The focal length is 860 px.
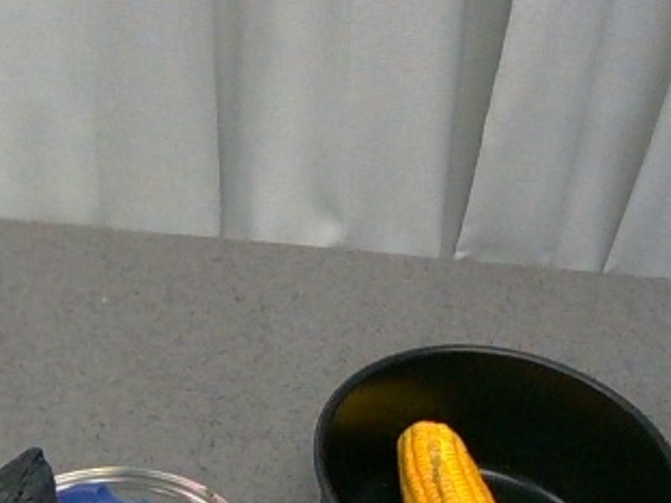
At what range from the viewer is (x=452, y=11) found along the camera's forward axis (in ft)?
2.023

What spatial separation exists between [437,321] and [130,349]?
0.738 ft

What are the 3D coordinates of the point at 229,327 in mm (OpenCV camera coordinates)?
(-76, 56, 615)

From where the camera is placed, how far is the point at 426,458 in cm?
42.7

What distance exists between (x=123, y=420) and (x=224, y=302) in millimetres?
149

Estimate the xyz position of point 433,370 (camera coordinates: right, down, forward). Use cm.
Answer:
(5.2, 6.4, 45.3)

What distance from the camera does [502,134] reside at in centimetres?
65.3

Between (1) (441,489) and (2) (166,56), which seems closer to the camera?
(1) (441,489)

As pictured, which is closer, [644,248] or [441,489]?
[441,489]

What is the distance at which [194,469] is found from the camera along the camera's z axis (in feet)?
1.591

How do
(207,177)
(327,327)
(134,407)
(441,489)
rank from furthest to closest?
1. (207,177)
2. (327,327)
3. (134,407)
4. (441,489)

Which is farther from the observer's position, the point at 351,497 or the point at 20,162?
the point at 20,162

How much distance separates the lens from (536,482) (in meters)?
0.472

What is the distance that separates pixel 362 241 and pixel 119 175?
20.7cm

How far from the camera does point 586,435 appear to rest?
1.452 feet

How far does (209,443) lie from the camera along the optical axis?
0.506m

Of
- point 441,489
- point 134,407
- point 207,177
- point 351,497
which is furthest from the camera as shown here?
point 207,177

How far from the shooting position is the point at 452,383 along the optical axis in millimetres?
459

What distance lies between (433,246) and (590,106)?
16.4cm

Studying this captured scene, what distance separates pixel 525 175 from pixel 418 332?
0.154 metres

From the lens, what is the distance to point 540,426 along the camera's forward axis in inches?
18.05

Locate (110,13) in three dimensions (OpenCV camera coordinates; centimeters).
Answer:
(-16.5, -17.3, 64.2)

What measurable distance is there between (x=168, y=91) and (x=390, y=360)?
32.8cm
